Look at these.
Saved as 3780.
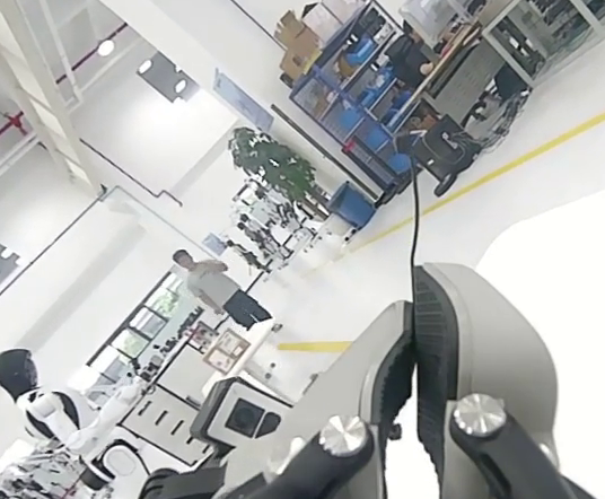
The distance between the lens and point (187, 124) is 24 feet.
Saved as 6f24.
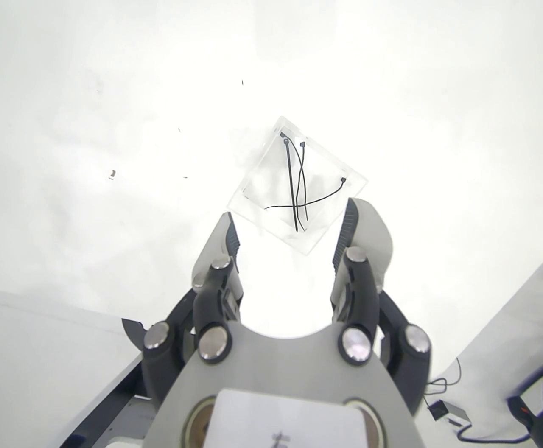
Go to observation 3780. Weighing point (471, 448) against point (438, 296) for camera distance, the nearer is point (471, 448).
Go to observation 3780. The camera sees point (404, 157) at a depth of 17 feet.
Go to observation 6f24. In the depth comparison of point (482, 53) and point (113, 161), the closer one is point (482, 53).
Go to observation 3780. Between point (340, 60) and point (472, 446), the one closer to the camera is point (472, 446).
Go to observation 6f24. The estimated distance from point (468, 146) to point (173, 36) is 1 foot.
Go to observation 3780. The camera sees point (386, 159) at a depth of 17 feet.
